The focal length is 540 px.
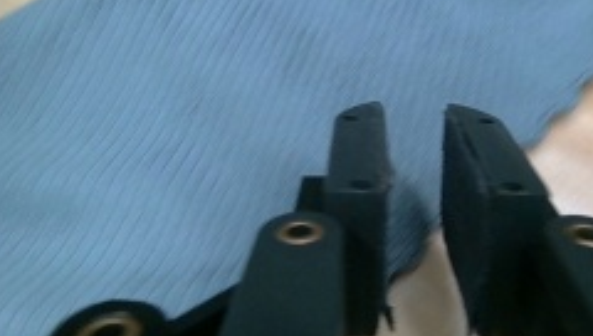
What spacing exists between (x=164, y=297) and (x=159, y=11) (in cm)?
7.6

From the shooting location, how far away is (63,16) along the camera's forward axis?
0.459ft

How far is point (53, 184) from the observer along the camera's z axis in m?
0.11

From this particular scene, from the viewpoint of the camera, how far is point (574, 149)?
122mm

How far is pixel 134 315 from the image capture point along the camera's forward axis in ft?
0.21

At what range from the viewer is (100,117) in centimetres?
12.1

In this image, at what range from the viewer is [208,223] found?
10.3 cm

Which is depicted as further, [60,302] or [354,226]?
[60,302]

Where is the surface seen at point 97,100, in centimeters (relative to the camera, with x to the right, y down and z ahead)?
(-4.3, -1.5, 12.4)

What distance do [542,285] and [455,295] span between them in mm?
45

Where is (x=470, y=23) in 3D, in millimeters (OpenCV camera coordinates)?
(48, -40, 142)

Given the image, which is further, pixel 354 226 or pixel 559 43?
pixel 559 43

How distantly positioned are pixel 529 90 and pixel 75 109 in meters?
0.11

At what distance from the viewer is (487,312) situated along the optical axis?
74 mm

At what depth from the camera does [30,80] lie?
129 mm

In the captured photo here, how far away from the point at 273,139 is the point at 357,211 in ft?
0.14

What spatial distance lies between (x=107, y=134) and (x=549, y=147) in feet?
0.33

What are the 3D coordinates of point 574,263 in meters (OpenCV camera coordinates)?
(0.033, 0.011, 0.061)

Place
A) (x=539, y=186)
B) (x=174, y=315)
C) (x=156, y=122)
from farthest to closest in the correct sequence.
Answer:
(x=156, y=122)
(x=174, y=315)
(x=539, y=186)

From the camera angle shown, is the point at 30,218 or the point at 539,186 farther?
the point at 30,218

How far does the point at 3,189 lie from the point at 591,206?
0.399 feet

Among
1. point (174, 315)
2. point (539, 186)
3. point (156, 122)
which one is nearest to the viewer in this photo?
point (539, 186)

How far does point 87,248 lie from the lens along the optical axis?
4.06 inches
